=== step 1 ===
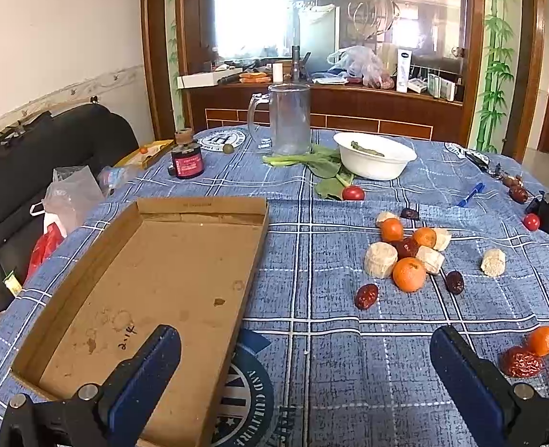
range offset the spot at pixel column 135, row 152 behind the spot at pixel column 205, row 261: 96 centimetres.
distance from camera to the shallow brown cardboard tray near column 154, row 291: 30 centimetres.
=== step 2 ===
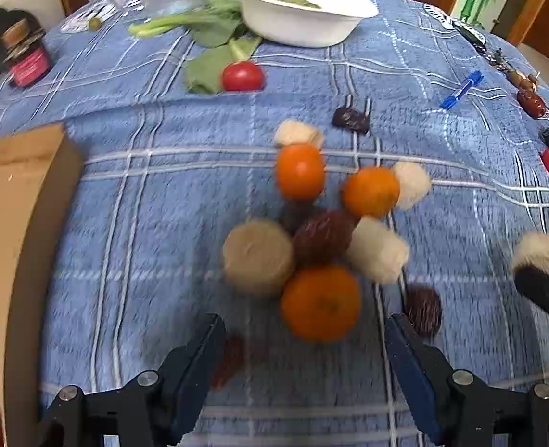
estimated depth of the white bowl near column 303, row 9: 20 centimetres.
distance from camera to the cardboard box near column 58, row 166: 15 centimetres.
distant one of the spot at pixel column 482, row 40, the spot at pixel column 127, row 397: The spot at pixel column 482, row 40.
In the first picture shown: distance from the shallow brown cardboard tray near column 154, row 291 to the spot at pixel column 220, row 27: 145 centimetres.
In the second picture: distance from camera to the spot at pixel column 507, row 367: 12 centimetres.
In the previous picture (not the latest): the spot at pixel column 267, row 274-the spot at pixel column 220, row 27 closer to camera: The spot at pixel column 267, row 274.
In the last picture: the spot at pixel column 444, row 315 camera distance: 14 centimetres.
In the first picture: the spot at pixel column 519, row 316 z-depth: 22 centimetres.
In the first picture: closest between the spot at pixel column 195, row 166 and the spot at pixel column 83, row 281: The spot at pixel column 83, row 281.
